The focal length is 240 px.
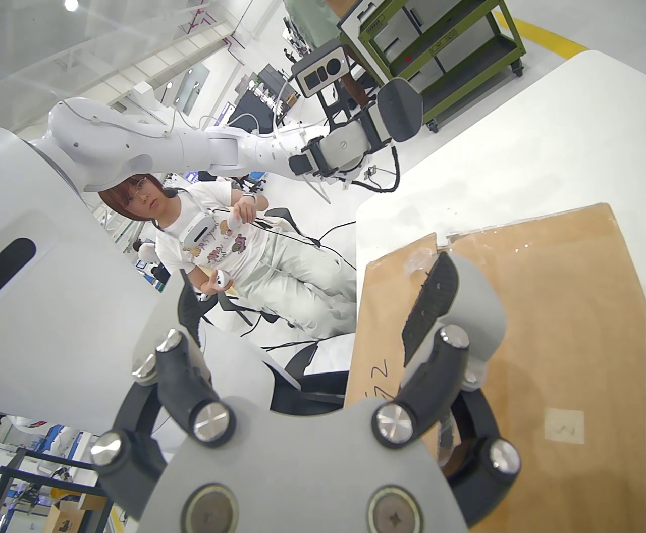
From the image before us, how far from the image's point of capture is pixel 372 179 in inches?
69.67

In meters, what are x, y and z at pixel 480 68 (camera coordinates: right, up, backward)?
(0.930, 1.044, -1.211)

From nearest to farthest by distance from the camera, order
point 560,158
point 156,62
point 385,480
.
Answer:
point 385,480
point 560,158
point 156,62

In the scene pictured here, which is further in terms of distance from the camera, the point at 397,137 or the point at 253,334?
the point at 253,334

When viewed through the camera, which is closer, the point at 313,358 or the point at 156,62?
the point at 313,358

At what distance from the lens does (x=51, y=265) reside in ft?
0.792

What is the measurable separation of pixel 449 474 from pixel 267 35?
6278 millimetres

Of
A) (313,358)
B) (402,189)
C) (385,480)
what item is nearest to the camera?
(385,480)

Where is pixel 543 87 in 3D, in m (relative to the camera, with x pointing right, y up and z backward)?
(0.439, 0.322, -0.399)

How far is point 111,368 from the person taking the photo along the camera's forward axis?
0.290m

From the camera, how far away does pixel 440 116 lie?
1.507m

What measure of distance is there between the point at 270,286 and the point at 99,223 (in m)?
0.699

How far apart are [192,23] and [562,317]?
277.94 inches

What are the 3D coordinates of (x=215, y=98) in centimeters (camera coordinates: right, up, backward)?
(-204.6, 336.6, -491.3)

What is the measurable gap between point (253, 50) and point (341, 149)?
19.903 ft

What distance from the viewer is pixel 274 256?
101.0 cm

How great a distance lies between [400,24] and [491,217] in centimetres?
162.6

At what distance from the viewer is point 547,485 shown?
11.3 cm

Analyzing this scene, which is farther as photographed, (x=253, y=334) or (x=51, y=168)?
(x=253, y=334)

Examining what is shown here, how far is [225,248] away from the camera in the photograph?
96.8 centimetres

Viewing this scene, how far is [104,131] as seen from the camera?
1.127ft

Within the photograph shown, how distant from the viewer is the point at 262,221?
112.2 centimetres

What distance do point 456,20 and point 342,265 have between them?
1386 mm
